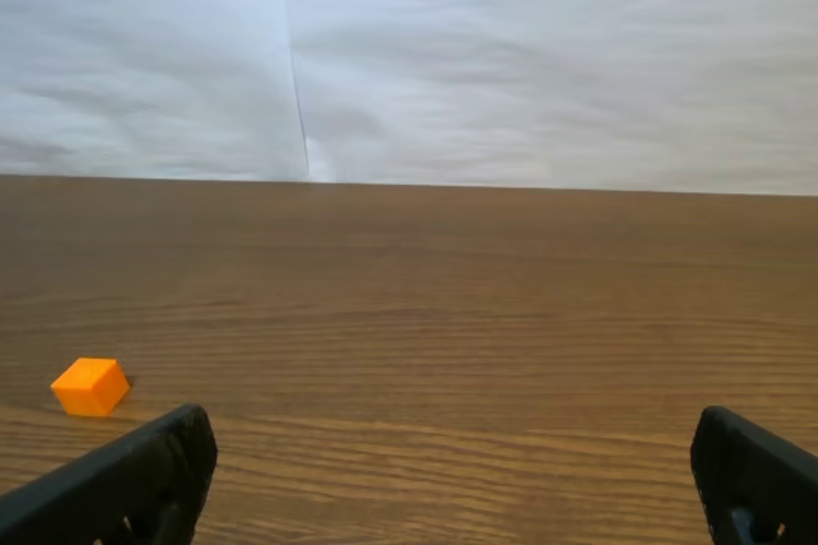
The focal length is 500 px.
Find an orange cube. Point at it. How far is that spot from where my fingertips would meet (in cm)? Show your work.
Where the fingertips would meet: pixel (453, 430), depth ≈ 9.9 cm
Orange cube: pixel (93, 386), depth ≈ 30.7 cm
Forward = object depth - fingertip depth = 30.7 - 9.9 = 20.8 cm
Right of the fingertips ≈ -22.4 cm
Down from the fingertips ≈ 3.7 cm
Distance = √(forward² + right² + down²) = √(20.8² + (-22.4)² + 3.7²) = 30.8 cm
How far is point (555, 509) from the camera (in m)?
0.263
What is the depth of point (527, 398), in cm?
33.0
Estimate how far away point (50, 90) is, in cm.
60.2
